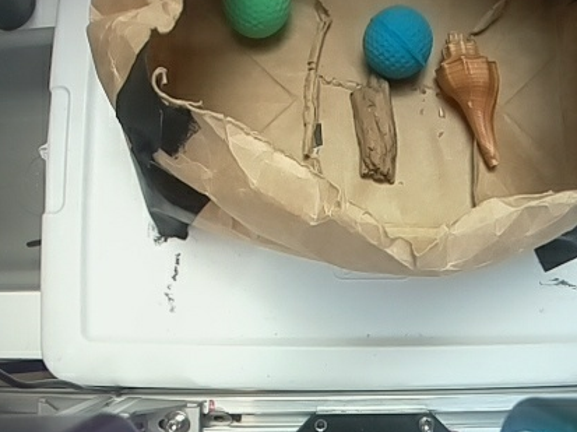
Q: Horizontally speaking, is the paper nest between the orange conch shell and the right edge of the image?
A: no
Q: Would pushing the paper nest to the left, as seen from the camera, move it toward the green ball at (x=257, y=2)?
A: yes
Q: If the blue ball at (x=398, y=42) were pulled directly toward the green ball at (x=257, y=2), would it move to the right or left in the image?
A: left
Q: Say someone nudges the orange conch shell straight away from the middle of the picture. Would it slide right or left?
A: right
